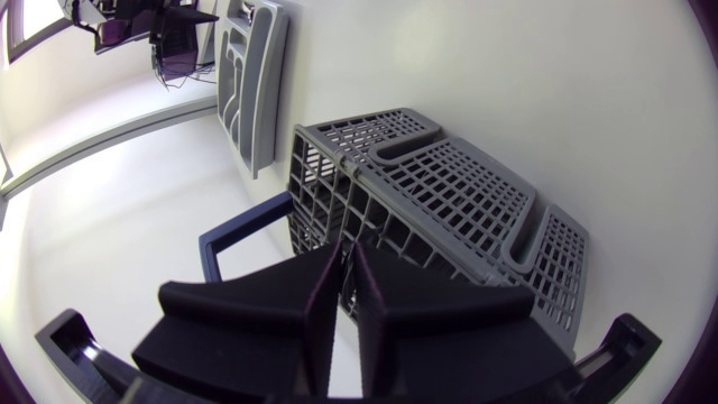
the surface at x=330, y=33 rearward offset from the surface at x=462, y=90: 3.7 inches.
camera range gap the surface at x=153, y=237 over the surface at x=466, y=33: 19.4 inches.
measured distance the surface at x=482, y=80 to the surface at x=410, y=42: 3.1 inches.
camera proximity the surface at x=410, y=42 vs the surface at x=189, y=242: The surface at x=410, y=42.
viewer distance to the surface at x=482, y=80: 6.7 inches.
